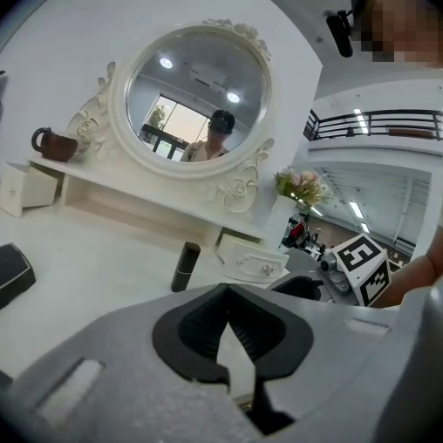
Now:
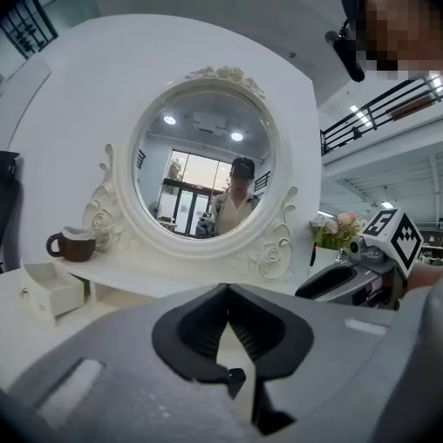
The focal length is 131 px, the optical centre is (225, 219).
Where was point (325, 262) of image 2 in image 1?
[283, 209]
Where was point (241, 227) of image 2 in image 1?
[217, 157]
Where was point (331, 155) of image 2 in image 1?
[319, 143]
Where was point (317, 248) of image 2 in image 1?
[279, 196]
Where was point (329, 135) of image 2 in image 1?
[323, 125]
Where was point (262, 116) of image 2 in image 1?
[262, 74]
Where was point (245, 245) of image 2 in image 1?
[217, 174]
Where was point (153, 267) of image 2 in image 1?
[128, 179]
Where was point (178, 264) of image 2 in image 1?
[152, 179]
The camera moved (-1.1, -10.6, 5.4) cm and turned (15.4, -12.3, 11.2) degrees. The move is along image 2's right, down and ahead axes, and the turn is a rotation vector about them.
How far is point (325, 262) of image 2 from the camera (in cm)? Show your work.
In image 1: (283, 209)
Lens distortion: too large to triangulate
Depth ≈ 34.2 cm
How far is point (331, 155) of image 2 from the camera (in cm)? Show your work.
In image 1: (319, 143)
Lens distortion: too large to triangulate
Depth ≈ 206.3 cm
